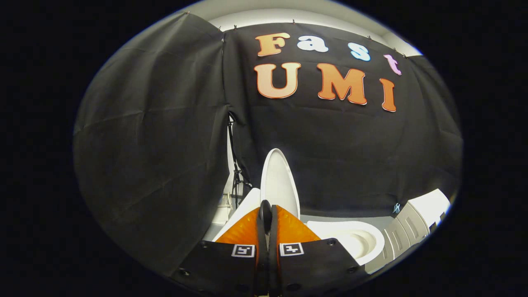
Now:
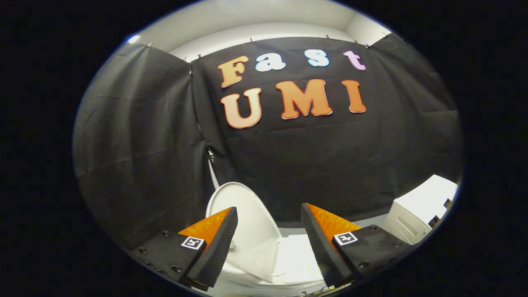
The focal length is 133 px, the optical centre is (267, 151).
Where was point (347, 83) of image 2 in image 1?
[384, 81]
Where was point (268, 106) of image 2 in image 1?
[304, 83]
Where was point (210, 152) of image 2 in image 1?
[231, 118]
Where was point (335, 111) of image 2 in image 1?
[369, 104]
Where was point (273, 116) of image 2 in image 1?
[308, 93]
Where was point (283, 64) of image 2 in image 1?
[325, 48]
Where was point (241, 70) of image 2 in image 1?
[281, 44]
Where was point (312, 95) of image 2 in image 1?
[351, 83]
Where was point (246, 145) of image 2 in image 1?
[274, 117]
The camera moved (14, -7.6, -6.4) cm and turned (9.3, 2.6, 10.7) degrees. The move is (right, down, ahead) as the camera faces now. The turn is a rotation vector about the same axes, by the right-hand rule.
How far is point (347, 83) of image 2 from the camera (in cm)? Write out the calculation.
Same point in image 1: (384, 81)
Lens distortion: too large to triangulate
Depth ≈ 80.7 cm
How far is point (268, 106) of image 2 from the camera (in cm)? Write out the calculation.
Same point in image 1: (304, 83)
Lens distortion: too large to triangulate
Depth ≈ 99.1 cm
